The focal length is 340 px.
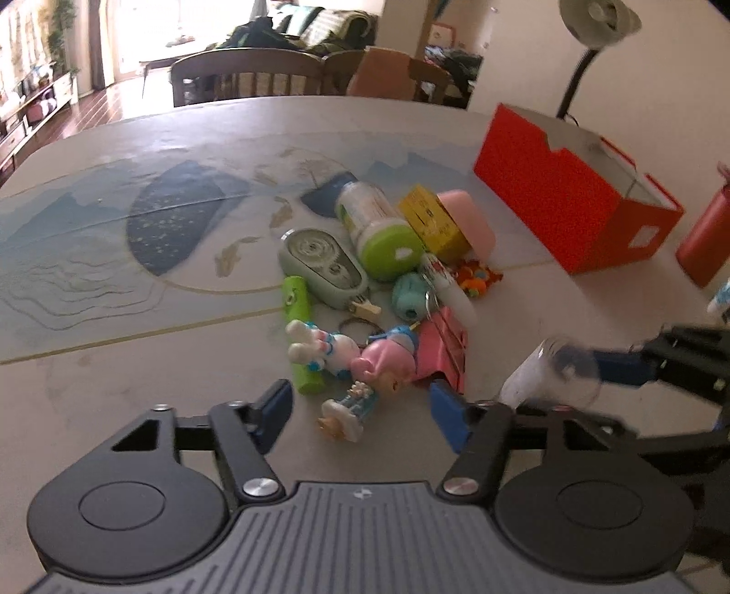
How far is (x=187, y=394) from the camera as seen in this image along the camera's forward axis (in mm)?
178

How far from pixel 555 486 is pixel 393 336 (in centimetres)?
13.9

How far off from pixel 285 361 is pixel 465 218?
0.172 m

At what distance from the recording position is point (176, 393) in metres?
0.176

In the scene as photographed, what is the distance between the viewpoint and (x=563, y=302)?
0.288 m

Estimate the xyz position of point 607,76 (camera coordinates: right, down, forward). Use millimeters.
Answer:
(671, -622, 591)

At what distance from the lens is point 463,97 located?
296.1 cm

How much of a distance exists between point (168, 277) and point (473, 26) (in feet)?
17.836

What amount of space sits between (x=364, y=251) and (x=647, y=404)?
296mm

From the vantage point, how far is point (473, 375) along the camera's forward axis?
221mm

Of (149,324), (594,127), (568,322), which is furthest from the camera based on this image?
(594,127)

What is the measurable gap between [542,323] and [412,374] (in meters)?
0.149

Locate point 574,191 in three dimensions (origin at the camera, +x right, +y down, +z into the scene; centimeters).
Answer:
(21.7, -11.5, 28.6)

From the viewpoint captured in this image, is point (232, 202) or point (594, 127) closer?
point (232, 202)

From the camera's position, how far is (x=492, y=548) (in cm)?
4.2

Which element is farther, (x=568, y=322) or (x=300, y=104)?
(x=300, y=104)

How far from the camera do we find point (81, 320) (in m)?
0.189

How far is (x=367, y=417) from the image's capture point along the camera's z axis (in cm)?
19.1

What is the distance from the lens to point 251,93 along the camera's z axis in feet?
3.089

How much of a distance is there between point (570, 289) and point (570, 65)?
88.9cm

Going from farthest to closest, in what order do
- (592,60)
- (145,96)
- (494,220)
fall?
1. (145,96)
2. (592,60)
3. (494,220)

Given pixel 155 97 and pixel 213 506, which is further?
pixel 155 97

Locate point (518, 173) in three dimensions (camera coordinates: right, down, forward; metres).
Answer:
(0.185, -0.154, 0.354)
